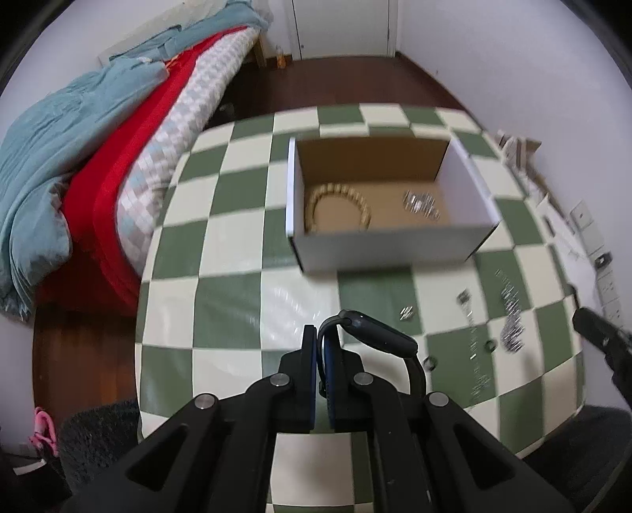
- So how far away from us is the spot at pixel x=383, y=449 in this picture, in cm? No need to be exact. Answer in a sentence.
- The spot at pixel x=383, y=449 sits 5 cm from the camera.
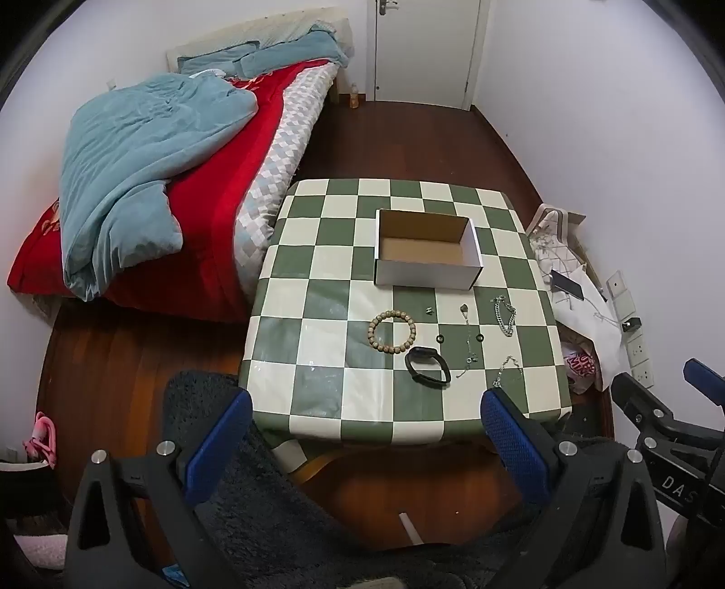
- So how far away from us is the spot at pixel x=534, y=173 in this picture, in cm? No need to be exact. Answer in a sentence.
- The spot at pixel x=534, y=173 sits 126 cm from the camera.
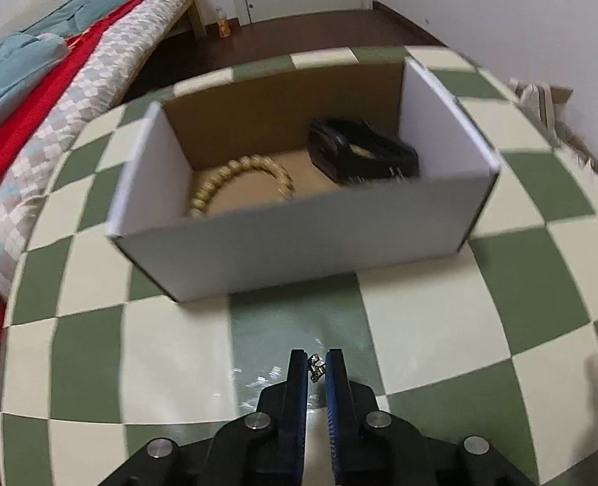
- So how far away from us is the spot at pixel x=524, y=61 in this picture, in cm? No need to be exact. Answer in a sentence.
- The spot at pixel x=524, y=61 sits 74 cm from the camera.
